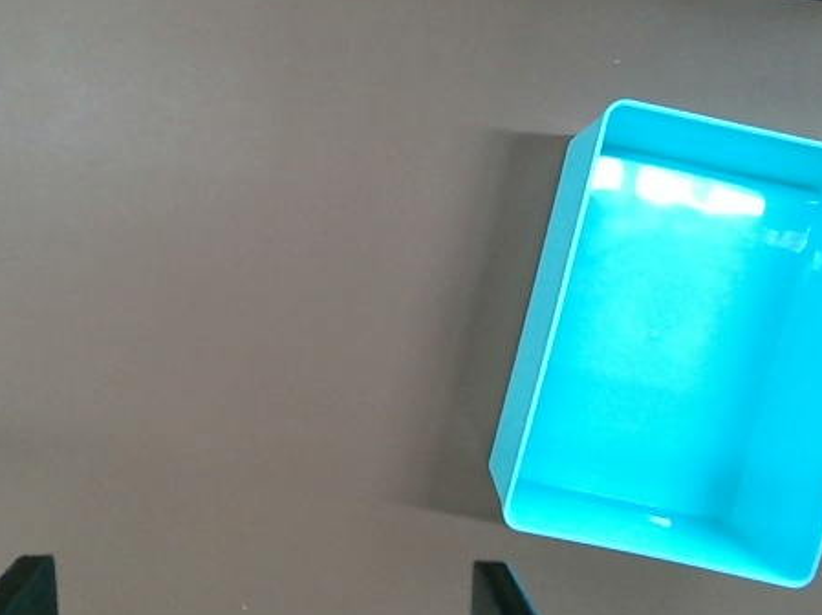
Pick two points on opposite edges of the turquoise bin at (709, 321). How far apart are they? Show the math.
True size ≈ 31.8 cm
Edge pixels: (650, 555), (757, 129)
Apparent size = √((757 − 650)² + (555 − 129)²) = 439 px
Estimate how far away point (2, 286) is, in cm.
62.1
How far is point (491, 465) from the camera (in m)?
0.626
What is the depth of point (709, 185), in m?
0.593
